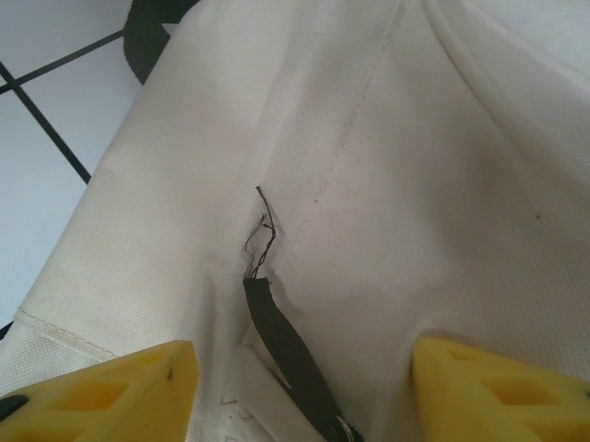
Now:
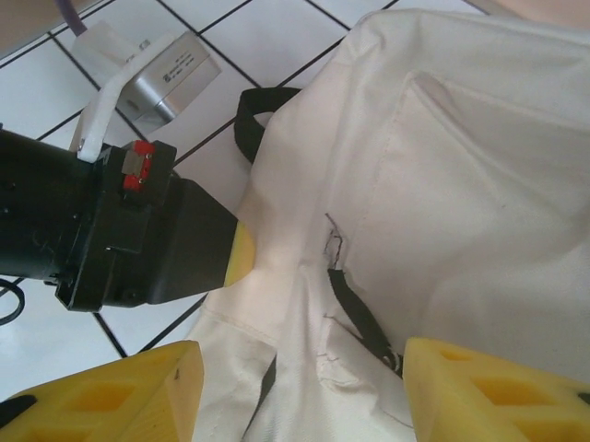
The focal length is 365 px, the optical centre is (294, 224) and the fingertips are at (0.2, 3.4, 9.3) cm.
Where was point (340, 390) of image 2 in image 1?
out of view
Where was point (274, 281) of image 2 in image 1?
[160, 279]
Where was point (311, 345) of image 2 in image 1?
[213, 386]
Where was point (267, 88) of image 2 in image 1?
out of view
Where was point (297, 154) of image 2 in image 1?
[216, 81]
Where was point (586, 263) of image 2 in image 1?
out of view
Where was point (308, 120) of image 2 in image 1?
[240, 28]
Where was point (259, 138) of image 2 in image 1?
[161, 48]
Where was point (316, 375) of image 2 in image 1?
[218, 432]
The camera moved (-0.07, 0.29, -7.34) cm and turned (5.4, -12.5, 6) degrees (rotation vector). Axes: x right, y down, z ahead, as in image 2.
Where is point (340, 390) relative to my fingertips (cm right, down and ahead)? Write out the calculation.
Match in image 1: out of view, so can't triangulate
Estimated depth ≈ 17.2 cm
Right of the camera = (x - centre x) * depth / focal length = (340 - 294) * 17.2 / 365 = 2.2 cm
Down from the camera = (y - centre y) * depth / focal length = (390 - 224) * 17.2 / 365 = 7.8 cm
From the fingertips = (right, down, depth) - fingertips = (2.2, 7.8, 17.2) - (0.2, 3.4, 9.3) = (2.0, 4.4, 7.9) cm
Would closing now pinch that exact spot? no
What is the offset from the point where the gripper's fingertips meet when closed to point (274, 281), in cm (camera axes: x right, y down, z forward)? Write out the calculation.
Match in image 1: (160, 279)
Lens distortion: small
Without the rotation = (160, 279) rotated by (-5.4, 12.5, -6) degrees = (251, 320)
Shift in y = 320 - 281 = 39 px
Pixels from centre = 320 - 224 = 96 px
Depth = (focal length * move down - pixels from centre * move ahead) / shift = (365 * 0.29 - 96 * (-7.34)) / 39 = (105.85 - (-704.64)) / 39 = 810.49 / 39 = 20.8 cm
Right of the camera = (x - centre x) * depth / focal length = (274 - 294) * 20.8 / 365 = -1.1 cm
Down from the camera = (y - centre y) * depth / focal length = (281 - 224) * 20.8 / 365 = 3.2 cm
From the fingertips = (right, down, depth) - fingertips = (-1.1, 3.2, 20.8) - (0.2, 3.4, 9.3) = (-1.3, -0.2, 11.5) cm
Would closing now pinch that exact spot? no
